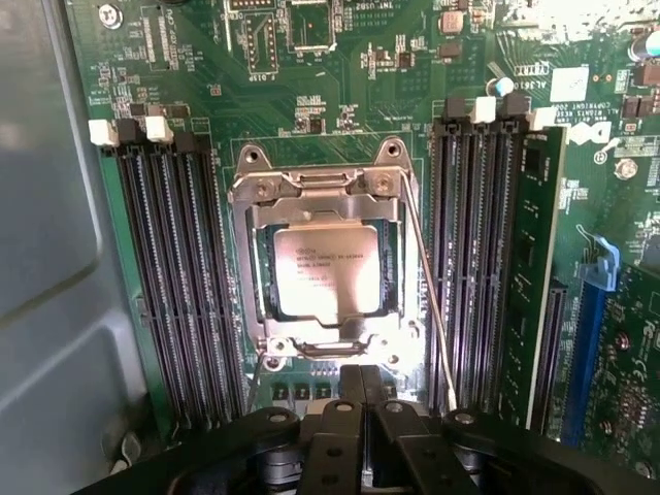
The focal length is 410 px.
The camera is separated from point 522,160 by 15.4cm.
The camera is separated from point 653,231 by 17.0cm.
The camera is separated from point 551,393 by 18.5cm.
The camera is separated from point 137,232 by 16.9cm.
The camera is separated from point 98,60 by 15.2cm.
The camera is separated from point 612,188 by 16.4cm.
